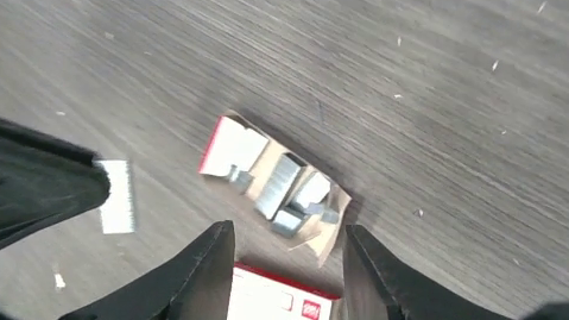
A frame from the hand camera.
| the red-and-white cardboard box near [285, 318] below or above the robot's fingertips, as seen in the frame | below |
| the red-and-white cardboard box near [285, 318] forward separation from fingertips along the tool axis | 15 mm |
